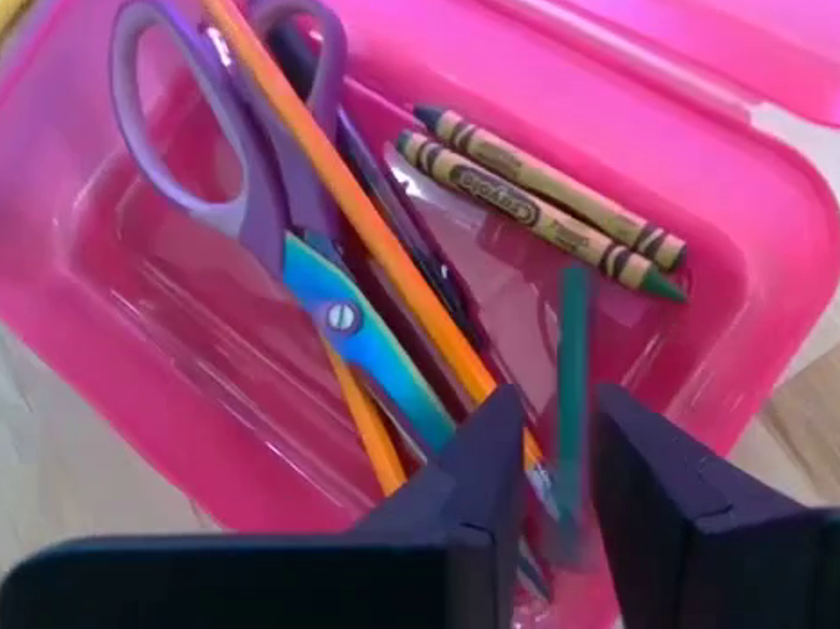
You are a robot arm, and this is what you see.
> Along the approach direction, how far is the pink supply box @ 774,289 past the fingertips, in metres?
0.040 metres
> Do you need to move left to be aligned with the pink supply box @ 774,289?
nope
